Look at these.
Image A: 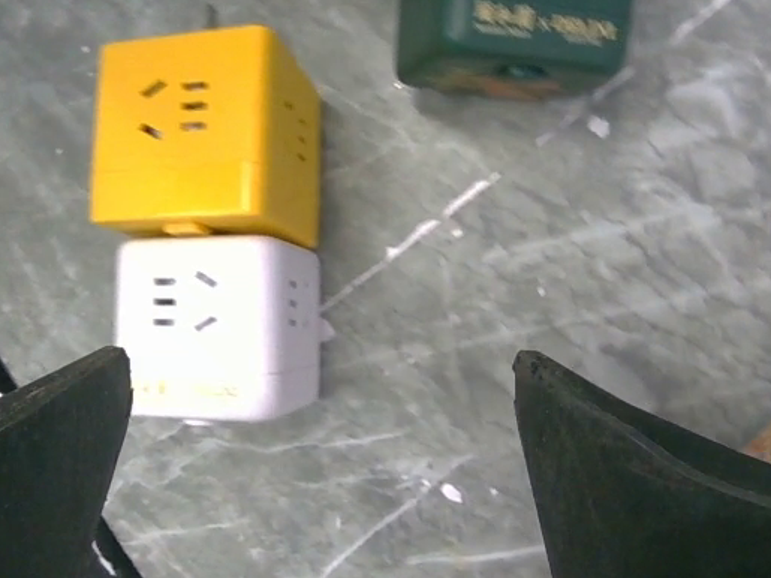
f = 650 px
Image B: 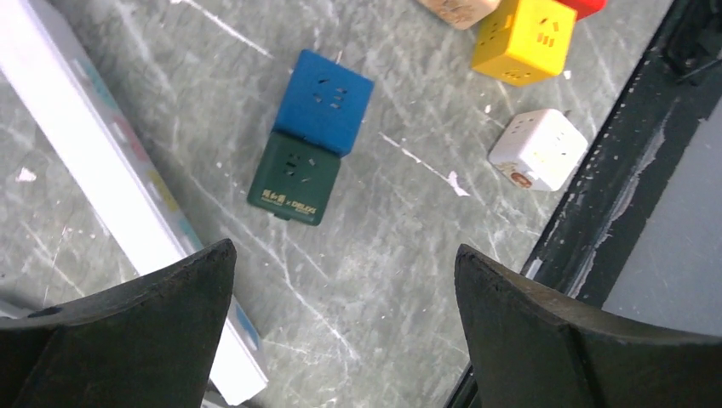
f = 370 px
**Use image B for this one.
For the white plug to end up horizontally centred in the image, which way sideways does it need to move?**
Left

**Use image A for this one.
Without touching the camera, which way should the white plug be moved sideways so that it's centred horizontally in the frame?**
Right

